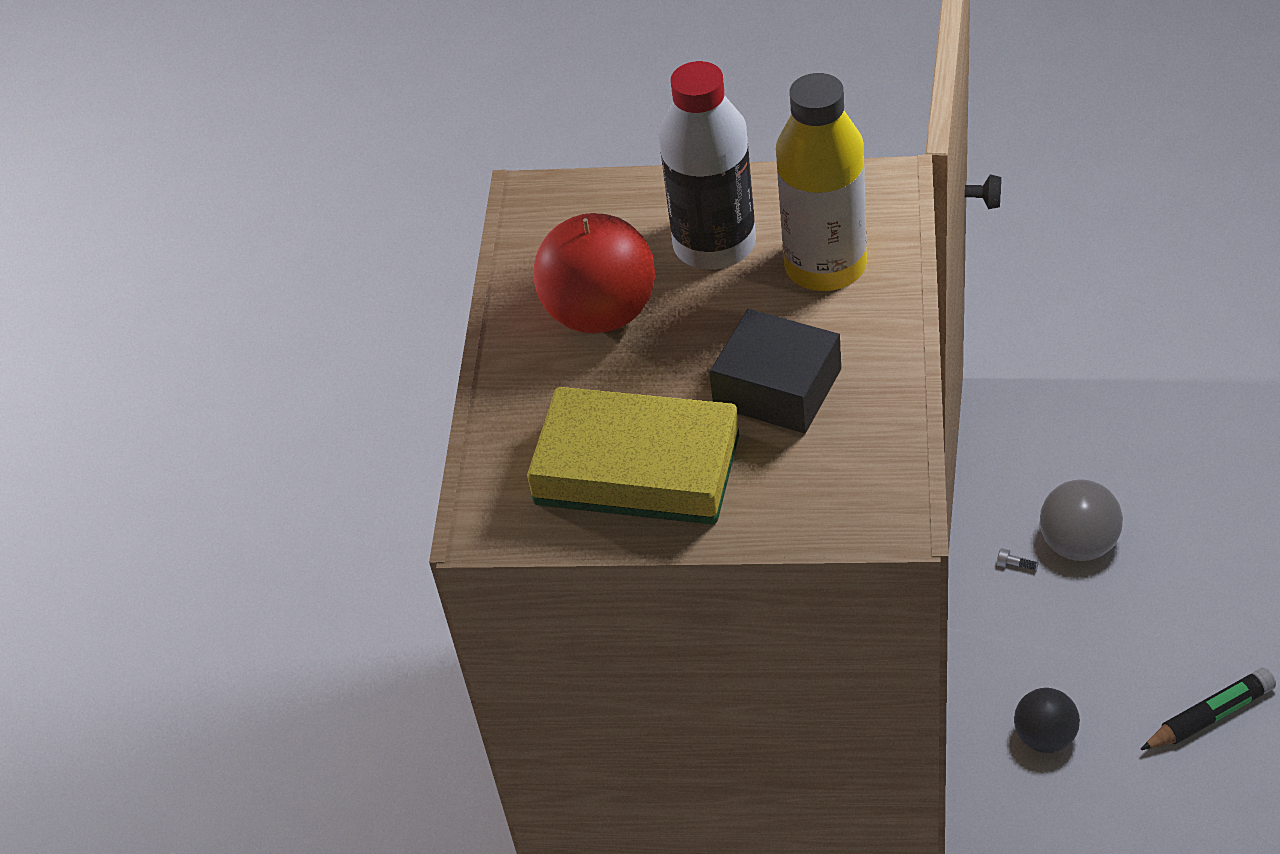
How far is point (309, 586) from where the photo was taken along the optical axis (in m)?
1.776

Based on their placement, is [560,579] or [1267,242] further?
[1267,242]

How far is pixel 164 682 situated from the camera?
172.6 cm

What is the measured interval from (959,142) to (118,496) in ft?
2.761

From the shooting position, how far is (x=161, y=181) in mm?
2146

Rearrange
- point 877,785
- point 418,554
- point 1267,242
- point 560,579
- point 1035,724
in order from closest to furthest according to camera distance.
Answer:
point 560,579, point 877,785, point 1035,724, point 418,554, point 1267,242

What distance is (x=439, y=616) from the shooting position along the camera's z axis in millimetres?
1741

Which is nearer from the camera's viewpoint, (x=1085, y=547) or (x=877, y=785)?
(x=877, y=785)

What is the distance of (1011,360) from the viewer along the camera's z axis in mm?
1861

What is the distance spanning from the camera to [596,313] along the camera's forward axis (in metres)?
1.191

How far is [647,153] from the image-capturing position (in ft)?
6.873

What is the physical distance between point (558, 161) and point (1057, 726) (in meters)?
0.835

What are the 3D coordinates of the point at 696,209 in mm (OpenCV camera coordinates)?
(33, -128, 1218)

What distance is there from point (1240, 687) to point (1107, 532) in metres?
0.162

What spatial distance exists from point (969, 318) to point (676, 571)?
853 mm

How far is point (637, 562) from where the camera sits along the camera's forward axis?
111.4 centimetres

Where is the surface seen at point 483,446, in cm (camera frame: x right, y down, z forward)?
(-8.9, 1.1, 118.0)
